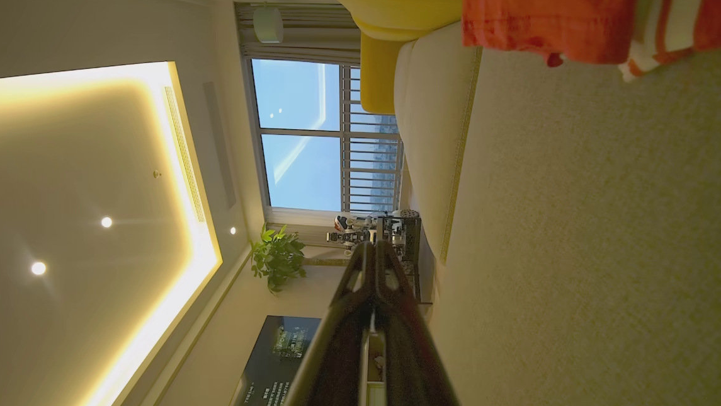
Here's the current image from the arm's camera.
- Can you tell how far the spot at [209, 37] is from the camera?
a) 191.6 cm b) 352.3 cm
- b
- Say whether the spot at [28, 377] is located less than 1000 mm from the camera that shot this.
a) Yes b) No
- b
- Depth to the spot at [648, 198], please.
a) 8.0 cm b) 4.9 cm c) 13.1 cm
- c
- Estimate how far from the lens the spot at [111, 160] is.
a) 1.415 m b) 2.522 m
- b
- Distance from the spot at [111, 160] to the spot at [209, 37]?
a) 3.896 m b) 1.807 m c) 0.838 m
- b
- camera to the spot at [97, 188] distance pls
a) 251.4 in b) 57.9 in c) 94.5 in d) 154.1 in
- c
